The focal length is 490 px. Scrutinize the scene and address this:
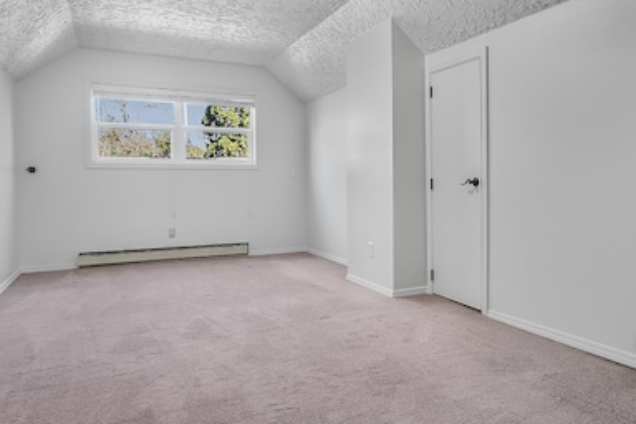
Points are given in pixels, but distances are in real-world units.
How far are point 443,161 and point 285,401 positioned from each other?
88.7 inches

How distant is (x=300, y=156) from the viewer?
267 inches

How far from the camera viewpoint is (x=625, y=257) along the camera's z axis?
230 centimetres

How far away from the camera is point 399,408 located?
80.9 inches

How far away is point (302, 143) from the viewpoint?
677 centimetres

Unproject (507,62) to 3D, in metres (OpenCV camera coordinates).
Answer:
(1.25, -0.99, 3.02)

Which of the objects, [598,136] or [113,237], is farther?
[113,237]

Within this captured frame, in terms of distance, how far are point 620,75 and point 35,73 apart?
19.0 ft

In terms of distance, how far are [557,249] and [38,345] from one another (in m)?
3.11

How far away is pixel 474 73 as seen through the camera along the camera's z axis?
10.9 ft

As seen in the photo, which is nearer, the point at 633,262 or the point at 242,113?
the point at 633,262

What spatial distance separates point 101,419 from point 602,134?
2.68 meters

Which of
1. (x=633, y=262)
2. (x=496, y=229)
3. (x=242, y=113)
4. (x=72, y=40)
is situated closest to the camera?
(x=633, y=262)

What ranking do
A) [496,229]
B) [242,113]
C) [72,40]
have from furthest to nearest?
1. [242,113]
2. [72,40]
3. [496,229]

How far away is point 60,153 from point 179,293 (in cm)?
256

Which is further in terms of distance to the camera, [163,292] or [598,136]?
[163,292]

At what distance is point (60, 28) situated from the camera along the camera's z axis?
15.8ft

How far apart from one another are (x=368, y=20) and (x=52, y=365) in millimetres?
3194

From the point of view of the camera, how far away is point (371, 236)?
14.1 ft

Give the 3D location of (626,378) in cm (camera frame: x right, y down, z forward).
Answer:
(148, 80, 217)

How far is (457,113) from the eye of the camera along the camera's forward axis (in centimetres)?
353

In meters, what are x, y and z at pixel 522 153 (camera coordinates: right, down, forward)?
(1.31, -0.38, 2.94)

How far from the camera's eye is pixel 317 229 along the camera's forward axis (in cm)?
645
